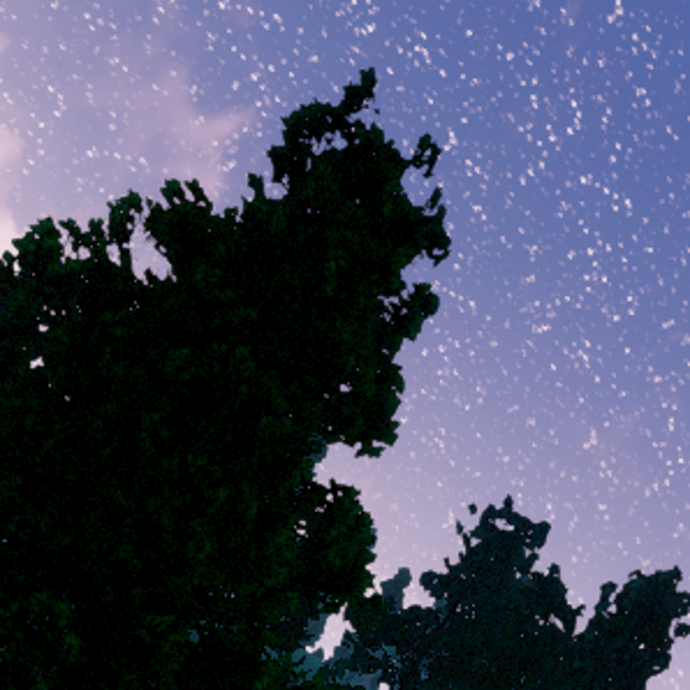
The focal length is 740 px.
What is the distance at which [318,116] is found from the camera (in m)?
18.7

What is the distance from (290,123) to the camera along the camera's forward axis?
61.0ft

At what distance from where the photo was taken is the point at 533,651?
72467mm

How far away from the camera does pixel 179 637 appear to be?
1119cm

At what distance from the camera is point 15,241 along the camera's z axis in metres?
11.5

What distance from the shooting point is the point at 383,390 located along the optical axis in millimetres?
16942
